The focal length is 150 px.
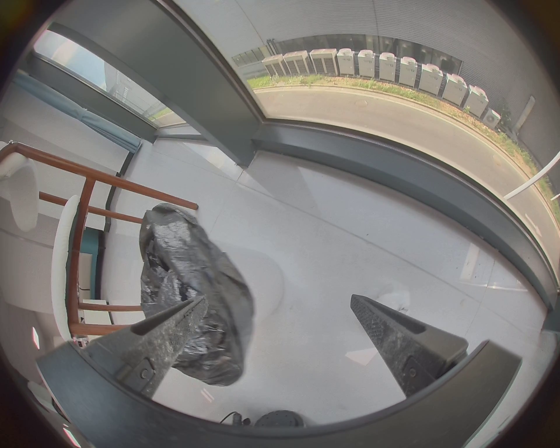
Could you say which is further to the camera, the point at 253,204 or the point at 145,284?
the point at 253,204

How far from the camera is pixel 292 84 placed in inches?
10.54

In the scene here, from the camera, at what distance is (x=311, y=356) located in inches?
11.23

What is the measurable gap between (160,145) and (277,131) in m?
1.25

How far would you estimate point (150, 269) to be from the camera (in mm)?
206

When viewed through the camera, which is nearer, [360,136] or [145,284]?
[145,284]

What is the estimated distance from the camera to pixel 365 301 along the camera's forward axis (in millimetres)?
77

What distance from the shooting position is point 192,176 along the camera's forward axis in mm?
626

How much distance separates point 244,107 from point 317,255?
0.44 meters

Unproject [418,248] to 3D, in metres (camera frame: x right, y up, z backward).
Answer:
(0.298, -0.051, -0.250)

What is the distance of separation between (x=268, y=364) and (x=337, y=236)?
0.38 meters

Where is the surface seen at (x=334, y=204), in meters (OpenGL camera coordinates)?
(0.133, 0.048, -0.347)

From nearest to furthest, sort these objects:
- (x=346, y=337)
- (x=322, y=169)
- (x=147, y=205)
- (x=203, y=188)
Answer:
(x=346, y=337), (x=322, y=169), (x=203, y=188), (x=147, y=205)

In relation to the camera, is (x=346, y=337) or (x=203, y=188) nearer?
(x=346, y=337)

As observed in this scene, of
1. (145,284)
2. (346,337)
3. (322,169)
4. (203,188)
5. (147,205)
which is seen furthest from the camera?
(147,205)

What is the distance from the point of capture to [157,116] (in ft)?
2.63

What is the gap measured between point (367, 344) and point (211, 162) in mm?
788

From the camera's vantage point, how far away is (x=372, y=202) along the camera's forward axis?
312 mm

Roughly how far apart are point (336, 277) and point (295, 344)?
19.4cm

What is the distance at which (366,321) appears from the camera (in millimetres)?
71

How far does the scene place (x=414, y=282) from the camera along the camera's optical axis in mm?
239

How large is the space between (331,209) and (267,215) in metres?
0.17

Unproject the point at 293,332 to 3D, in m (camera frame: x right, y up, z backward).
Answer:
(0.035, -0.260, -0.317)
